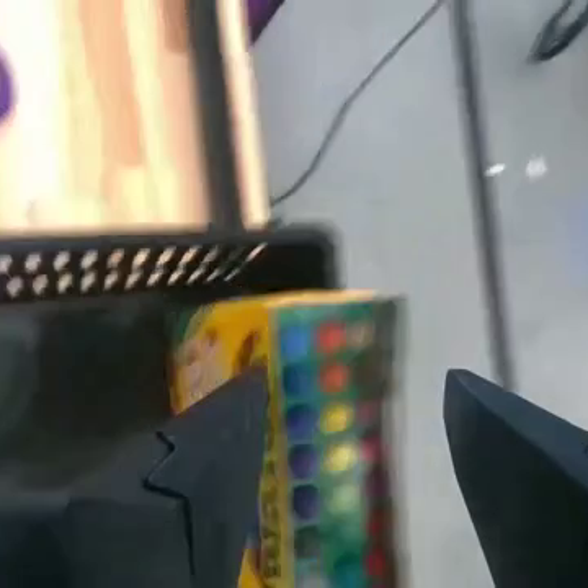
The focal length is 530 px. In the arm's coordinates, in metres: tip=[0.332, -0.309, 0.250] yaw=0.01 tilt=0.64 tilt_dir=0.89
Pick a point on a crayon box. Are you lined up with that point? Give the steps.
Crayon box: pixel (294, 433)
Spot straight below the gripper: (366, 386)
Error right in the picture ≈ -0.015 m
Error up in the picture ≈ -0.009 m
Picture right, in the arm's axes = (cos(yaw), sin(yaw)) = (cos(0.01), sin(0.01)) = (1.000, 0.010)
Picture up, in the arm's axes = (-sin(yaw), cos(yaw)) = (-0.010, 1.000)
Move = error right · picture right + error up · picture up = -0.015 · (1.000, 0.010) + (-0.009) · (-0.010, 1.000) = (-0.015, -0.009) m
Target = tip + move = (0.332, -0.309) + (-0.015, -0.009) = (0.317, -0.318) m
Distance to move = √((-0.015)² + (-0.009)²) = 0.017 m
Lined up (within 0.02 m)? 0.017 < 0.02, so yes
